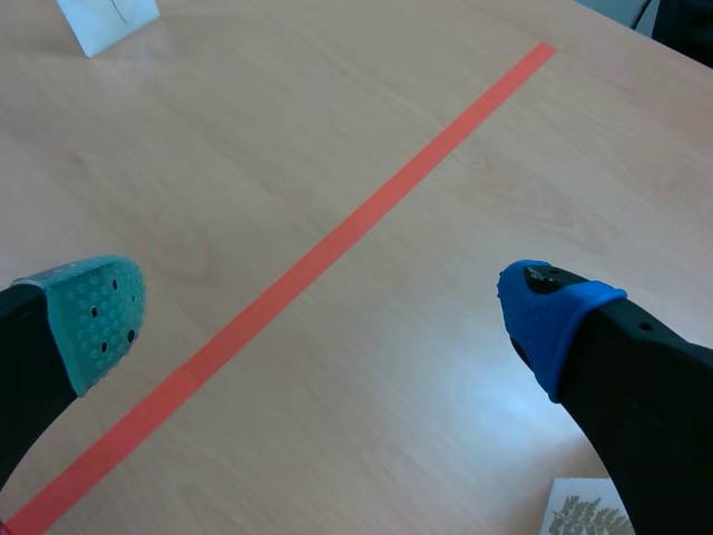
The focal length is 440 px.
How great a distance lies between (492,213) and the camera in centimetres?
36.3

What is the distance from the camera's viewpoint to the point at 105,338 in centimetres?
10.3

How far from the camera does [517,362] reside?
12.11 inches

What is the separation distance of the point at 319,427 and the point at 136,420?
117 millimetres

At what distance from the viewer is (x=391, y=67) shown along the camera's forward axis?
436 millimetres

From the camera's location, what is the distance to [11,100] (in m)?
0.39

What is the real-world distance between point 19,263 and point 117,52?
0.770ft

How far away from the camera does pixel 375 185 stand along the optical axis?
1.213ft

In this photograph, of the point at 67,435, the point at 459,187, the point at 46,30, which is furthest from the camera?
the point at 46,30

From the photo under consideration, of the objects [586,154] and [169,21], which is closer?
[586,154]

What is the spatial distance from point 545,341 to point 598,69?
18.39 inches

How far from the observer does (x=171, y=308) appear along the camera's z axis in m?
0.31

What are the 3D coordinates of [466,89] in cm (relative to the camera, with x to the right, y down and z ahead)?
(10.1, -17.3, 42.7)

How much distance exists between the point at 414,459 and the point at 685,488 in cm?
23.3

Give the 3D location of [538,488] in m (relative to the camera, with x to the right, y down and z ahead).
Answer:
(0.111, 0.141, 0.272)

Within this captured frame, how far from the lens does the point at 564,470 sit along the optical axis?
0.28 meters

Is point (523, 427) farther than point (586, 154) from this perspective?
No

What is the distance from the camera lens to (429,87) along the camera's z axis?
0.42 m

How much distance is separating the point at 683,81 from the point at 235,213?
0.47 meters

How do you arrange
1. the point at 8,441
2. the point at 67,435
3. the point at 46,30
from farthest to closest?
1. the point at 46,30
2. the point at 67,435
3. the point at 8,441

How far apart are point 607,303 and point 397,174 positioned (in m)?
0.30

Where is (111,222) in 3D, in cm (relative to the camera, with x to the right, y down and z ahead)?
(-19.8, -3.4, 34.0)

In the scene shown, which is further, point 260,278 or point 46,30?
point 46,30
